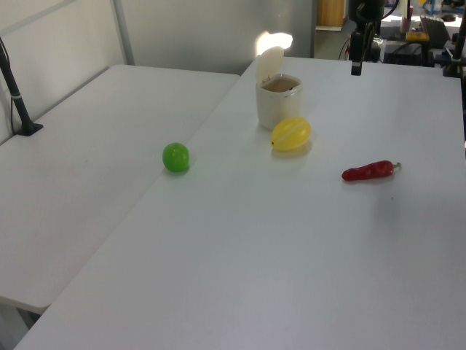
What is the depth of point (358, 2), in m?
0.916
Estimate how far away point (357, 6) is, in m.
0.923
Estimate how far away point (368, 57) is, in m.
1.059
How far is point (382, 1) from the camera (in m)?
0.915
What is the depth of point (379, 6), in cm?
91.7
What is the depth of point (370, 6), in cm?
91.2
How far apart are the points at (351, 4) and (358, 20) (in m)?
0.038
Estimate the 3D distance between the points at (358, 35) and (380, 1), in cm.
7.7
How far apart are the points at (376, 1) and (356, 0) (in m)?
0.040
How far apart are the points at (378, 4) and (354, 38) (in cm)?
7.9
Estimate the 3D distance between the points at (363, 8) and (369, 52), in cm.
15.3
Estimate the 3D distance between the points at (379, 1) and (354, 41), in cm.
9.0
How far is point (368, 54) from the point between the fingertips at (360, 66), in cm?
4.6
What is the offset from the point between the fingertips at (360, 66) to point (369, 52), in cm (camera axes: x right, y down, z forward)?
2.5, -3.7, 1.6
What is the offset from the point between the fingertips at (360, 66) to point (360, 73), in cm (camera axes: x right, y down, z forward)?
-1.4, 2.5, -4.1
